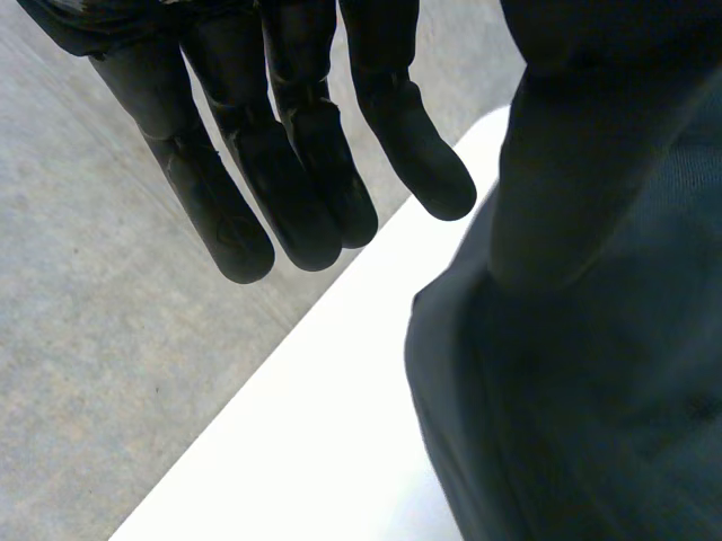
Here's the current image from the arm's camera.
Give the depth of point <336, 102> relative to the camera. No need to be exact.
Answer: 0.80 m
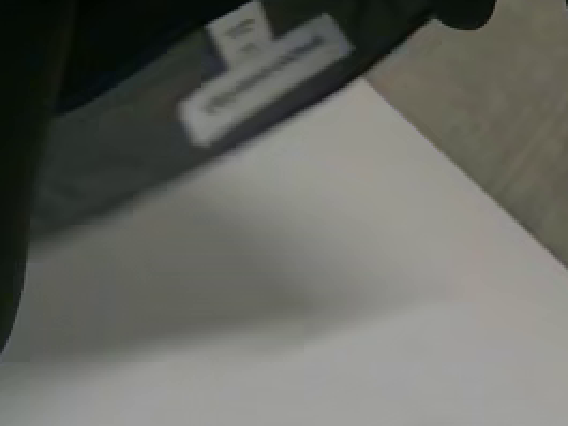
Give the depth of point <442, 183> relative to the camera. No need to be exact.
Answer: 0.70 m
